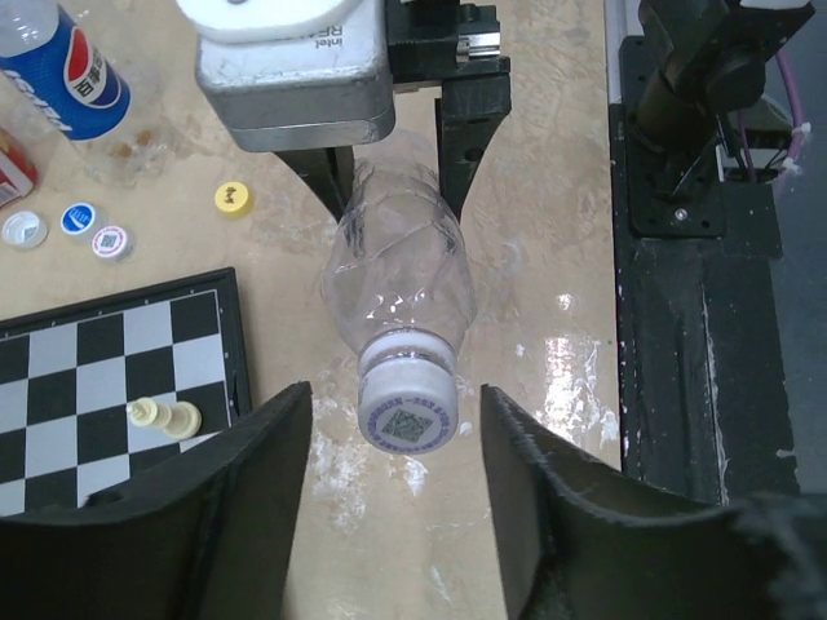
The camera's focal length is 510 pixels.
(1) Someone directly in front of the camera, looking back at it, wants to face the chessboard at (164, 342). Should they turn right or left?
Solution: right
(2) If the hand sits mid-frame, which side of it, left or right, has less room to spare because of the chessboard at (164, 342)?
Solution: left
